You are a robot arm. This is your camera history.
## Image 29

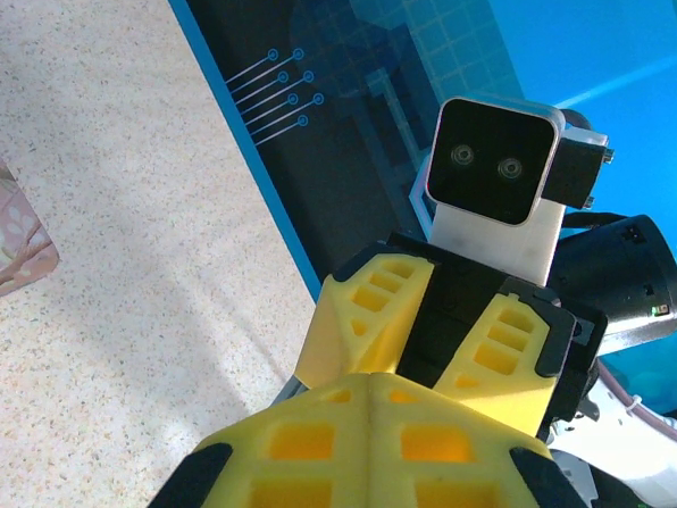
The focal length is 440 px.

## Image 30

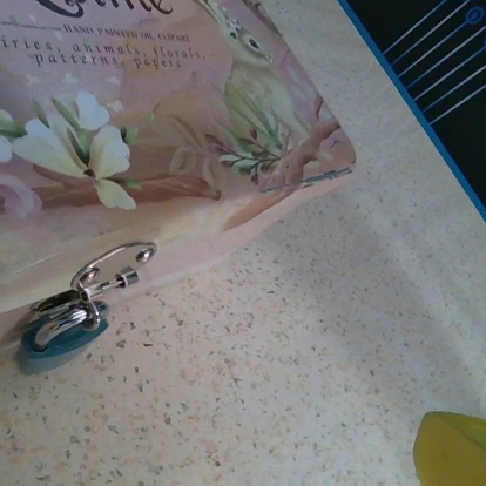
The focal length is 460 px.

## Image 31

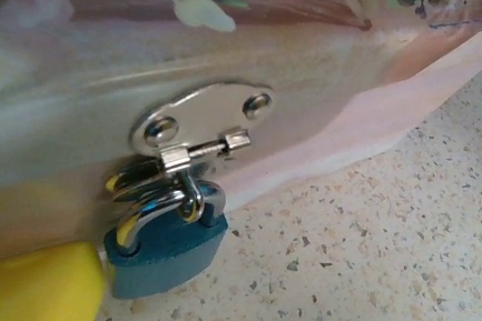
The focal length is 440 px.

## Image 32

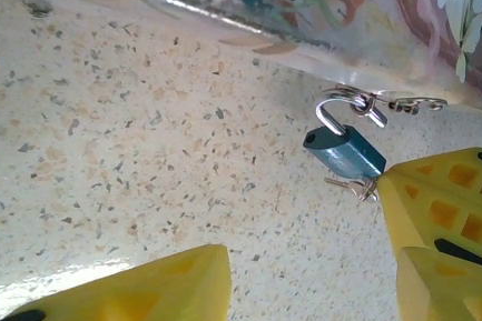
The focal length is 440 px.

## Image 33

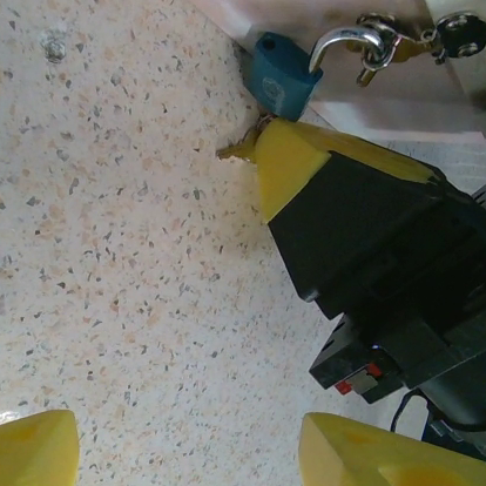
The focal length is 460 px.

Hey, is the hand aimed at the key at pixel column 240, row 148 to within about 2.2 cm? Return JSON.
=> {"value": false}
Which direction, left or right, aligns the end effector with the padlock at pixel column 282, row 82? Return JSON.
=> {"value": "right"}
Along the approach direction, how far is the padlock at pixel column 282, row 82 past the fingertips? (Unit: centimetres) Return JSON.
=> {"value_cm": 10.2}
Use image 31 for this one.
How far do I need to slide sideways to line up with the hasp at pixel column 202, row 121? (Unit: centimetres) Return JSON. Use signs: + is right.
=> {"right_cm": -1.8}
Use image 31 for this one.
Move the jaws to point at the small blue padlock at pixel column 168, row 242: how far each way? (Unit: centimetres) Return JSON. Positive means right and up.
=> {"right_cm": -3.0, "up_cm": 0.7}
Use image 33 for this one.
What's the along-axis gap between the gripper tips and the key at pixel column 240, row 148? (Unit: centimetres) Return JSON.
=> {"value_cm": 11.7}
